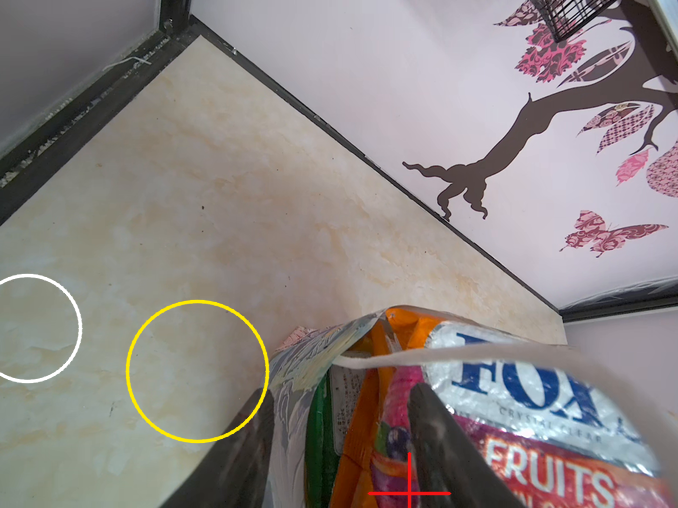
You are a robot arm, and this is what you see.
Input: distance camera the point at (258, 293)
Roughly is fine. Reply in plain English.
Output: Looking through the camera, the point at (258, 293) is about 36 centimetres away.
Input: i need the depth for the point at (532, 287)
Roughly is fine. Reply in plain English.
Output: From the viewpoint of this photo, the point at (532, 287) is 86 centimetres away.
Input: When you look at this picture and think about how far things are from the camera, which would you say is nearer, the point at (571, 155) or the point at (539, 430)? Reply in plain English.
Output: Of the two, the point at (571, 155) and the point at (539, 430), the one nearest the camera is the point at (539, 430).
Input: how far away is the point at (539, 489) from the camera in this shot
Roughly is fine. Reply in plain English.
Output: In this image, the depth of the point at (539, 489) is roughly 10 centimetres.
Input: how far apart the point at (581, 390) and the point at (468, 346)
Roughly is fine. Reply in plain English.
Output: A string stretched from the point at (581, 390) to the point at (468, 346) would measure 4 centimetres.
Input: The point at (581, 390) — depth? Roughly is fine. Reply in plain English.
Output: The range from the camera to the point at (581, 390) is 11 centimetres.
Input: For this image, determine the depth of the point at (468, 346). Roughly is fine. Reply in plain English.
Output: The camera's distance to the point at (468, 346) comes out to 12 centimetres.
